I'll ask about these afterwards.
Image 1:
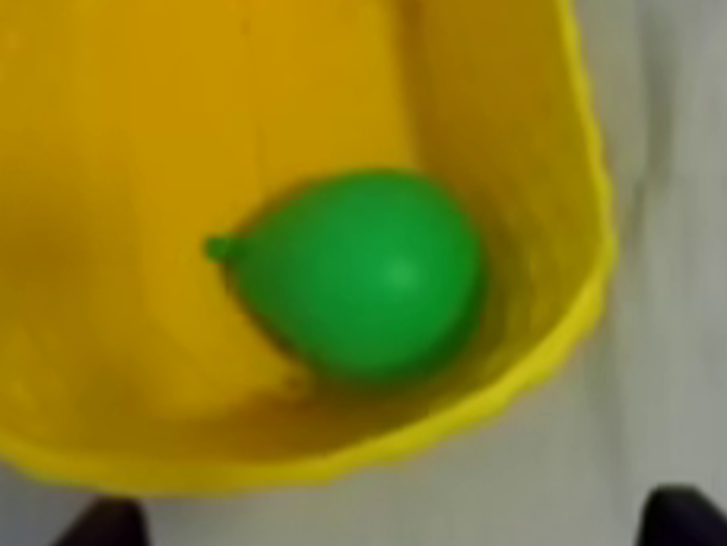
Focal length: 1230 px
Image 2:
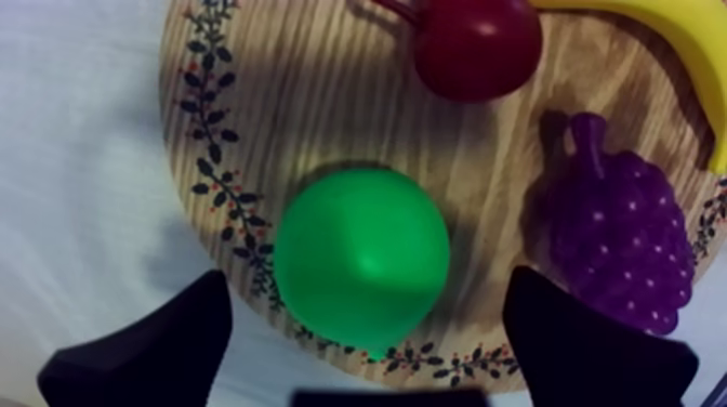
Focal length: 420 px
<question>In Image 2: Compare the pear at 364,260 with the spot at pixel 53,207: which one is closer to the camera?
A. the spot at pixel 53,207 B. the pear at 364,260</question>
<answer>B</answer>
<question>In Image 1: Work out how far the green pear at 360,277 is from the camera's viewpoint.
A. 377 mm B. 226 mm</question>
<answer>A</answer>
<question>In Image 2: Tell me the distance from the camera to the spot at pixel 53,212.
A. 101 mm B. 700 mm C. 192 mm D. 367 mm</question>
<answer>C</answer>
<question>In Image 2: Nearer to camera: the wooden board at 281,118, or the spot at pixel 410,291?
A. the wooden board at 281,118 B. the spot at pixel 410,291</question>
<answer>B</answer>
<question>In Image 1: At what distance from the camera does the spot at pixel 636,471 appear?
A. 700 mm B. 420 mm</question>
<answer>B</answer>
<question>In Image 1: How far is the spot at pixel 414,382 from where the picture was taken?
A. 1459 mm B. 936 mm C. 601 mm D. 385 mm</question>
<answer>D</answer>
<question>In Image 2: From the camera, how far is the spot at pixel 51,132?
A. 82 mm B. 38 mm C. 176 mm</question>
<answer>C</answer>
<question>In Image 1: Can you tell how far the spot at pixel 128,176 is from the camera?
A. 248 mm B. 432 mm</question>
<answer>B</answer>
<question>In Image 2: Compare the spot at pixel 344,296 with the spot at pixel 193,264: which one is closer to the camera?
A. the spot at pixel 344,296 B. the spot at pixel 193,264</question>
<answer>A</answer>
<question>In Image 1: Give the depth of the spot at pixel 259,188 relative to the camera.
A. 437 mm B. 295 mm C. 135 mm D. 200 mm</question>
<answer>A</answer>
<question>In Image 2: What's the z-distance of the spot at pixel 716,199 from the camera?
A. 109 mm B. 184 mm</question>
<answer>B</answer>
